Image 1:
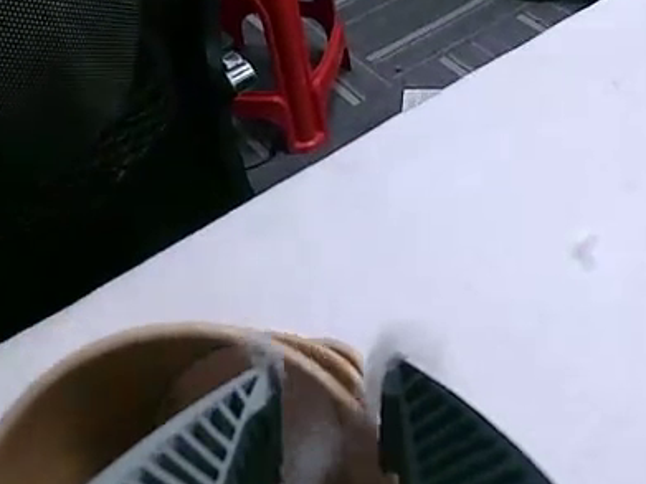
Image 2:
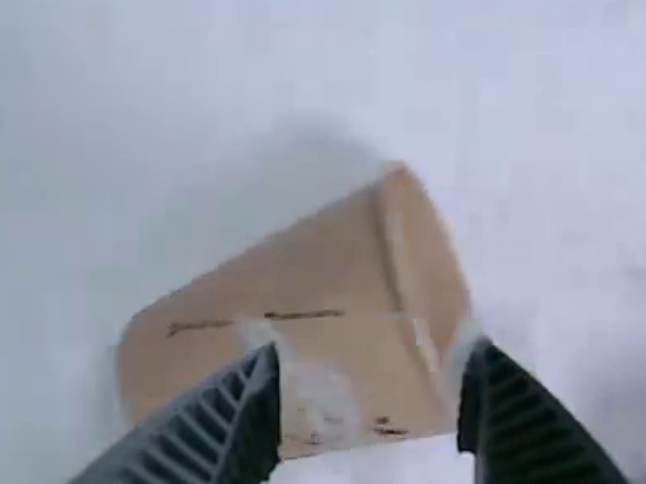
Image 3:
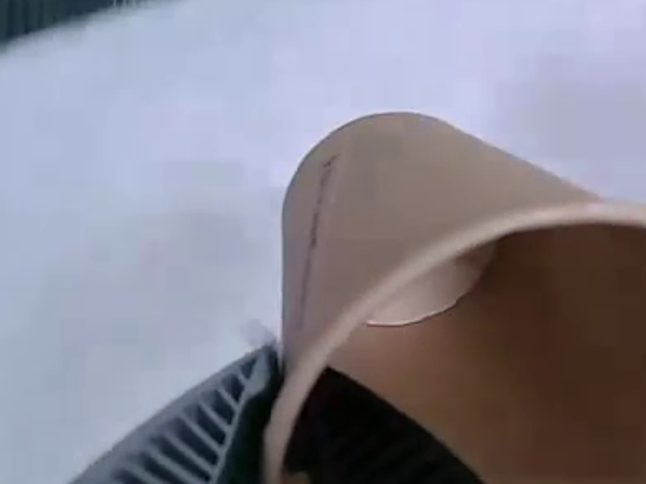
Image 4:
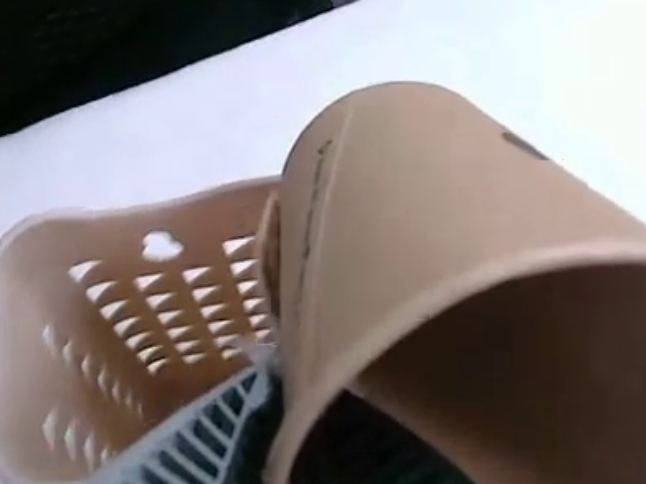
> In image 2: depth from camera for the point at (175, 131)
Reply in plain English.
From where the picture was taken, the point at (175, 131) is about 22.7cm away.
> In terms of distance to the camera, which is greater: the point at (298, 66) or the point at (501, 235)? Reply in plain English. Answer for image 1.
As for the point at (298, 66) and the point at (501, 235), the farther away is the point at (298, 66).
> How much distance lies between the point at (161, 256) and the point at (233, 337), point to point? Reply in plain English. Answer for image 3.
The direct distance between the point at (161, 256) and the point at (233, 337) works out to 6.0cm.
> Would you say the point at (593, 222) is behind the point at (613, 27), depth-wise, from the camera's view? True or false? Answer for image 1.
false
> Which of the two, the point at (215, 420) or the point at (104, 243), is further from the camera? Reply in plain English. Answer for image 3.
Of the pair the point at (215, 420) and the point at (104, 243), the one farther out is the point at (104, 243).
